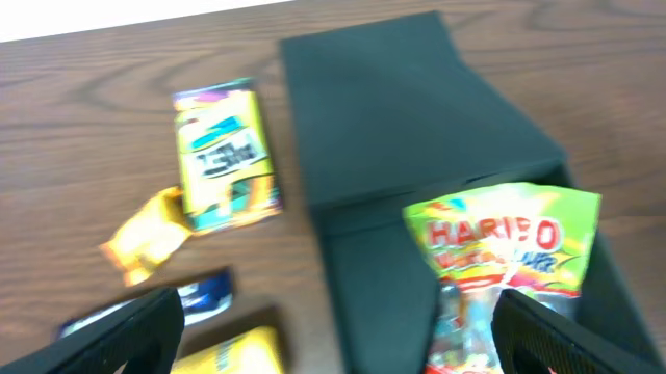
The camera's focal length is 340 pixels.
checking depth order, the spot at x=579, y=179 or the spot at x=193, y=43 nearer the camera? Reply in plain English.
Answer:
The nearer one is the spot at x=579, y=179.
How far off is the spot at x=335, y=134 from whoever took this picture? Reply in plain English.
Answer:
Close to 31.9 centimetres.
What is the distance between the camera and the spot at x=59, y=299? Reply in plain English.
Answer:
The spot at x=59, y=299 sits about 30.5 centimetres away.
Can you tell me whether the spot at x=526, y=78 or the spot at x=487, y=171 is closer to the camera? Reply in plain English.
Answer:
The spot at x=487, y=171 is closest.
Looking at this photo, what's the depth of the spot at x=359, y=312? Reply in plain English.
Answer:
It's 29.2 centimetres away.
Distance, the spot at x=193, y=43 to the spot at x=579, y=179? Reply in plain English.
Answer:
That's roughly 45.1 centimetres.
